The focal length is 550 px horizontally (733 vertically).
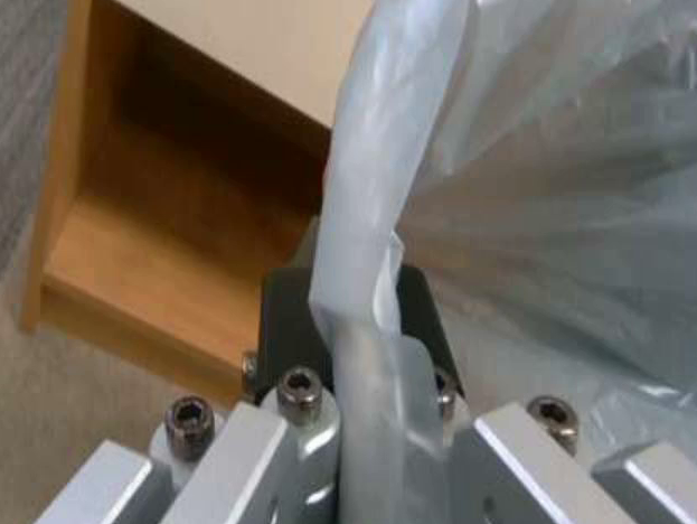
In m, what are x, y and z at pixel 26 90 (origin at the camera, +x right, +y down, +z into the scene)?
(-0.384, -0.154, 0.606)

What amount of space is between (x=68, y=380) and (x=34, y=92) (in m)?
0.302

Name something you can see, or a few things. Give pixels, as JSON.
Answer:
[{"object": "garbage bag", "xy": [596, 118]}]

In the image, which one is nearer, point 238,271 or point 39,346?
point 39,346

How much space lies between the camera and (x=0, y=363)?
0.438 metres

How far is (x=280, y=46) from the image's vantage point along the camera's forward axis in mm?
325

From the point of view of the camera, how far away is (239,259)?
0.553m

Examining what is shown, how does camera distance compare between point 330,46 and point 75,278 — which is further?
point 75,278

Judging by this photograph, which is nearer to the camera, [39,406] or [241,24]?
[241,24]

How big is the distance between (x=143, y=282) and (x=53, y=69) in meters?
0.323

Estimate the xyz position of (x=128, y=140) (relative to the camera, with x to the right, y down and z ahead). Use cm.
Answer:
(-23.2, -9.6, 55.0)

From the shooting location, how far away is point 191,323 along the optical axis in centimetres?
48.1

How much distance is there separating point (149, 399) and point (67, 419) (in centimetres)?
7.5

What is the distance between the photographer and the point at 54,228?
41.7 centimetres

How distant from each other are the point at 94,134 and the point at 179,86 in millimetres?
195

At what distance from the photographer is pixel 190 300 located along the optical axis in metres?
0.493

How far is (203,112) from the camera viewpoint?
641 mm

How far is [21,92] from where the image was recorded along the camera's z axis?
1.968 feet
